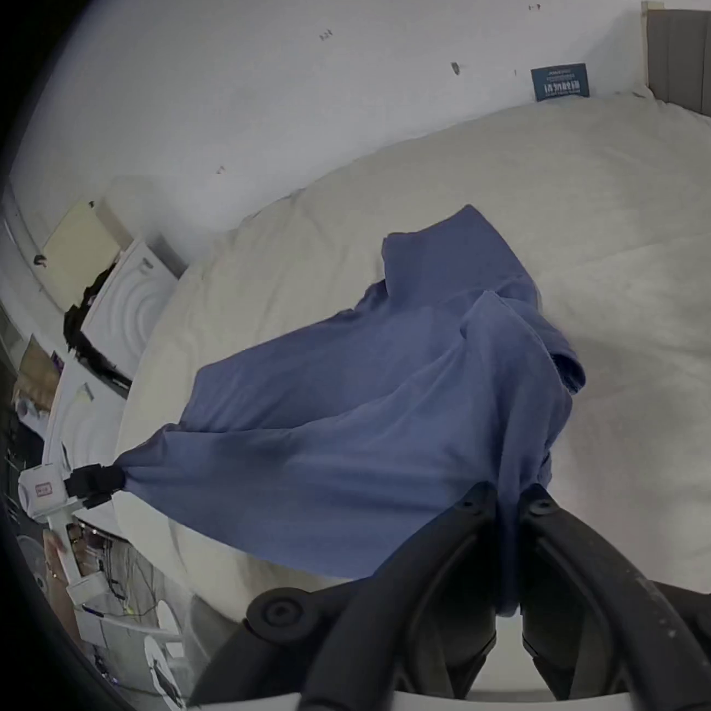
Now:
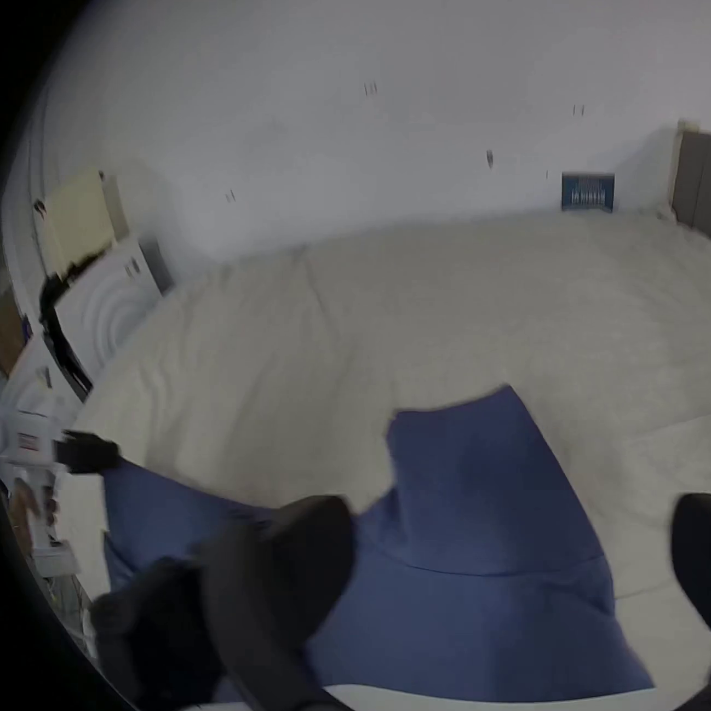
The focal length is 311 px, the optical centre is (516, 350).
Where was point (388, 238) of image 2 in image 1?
[372, 160]
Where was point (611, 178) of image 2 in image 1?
[581, 66]
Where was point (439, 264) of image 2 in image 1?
[417, 168]
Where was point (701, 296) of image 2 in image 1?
[666, 153]
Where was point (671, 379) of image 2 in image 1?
[625, 218]
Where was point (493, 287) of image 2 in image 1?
[463, 173]
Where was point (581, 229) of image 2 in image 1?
[552, 114]
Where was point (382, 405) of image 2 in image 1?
[369, 279]
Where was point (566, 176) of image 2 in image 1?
[536, 71]
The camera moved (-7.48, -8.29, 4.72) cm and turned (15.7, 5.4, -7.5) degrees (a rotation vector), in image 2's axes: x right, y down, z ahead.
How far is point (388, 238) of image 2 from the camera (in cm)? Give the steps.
Same point in image 1: (372, 160)
Lens distortion: too large to triangulate
Estimated depth: about 75.5 cm
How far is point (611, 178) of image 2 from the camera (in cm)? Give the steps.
Same point in image 1: (581, 66)
Lens distortion: too large to triangulate
Estimated depth: about 87.4 cm
